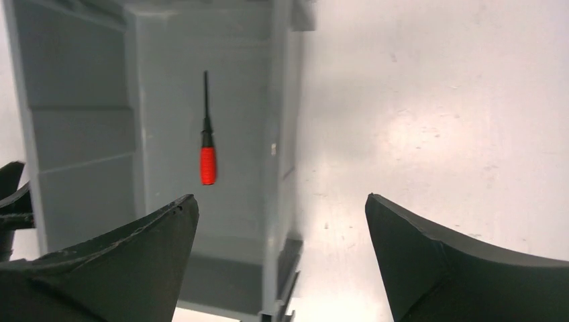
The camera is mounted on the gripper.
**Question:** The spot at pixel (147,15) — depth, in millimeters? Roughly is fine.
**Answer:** 428 mm

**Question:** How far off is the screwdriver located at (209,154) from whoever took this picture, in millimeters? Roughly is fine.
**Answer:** 430 mm

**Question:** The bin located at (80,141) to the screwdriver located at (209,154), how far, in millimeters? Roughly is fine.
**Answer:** 161 mm

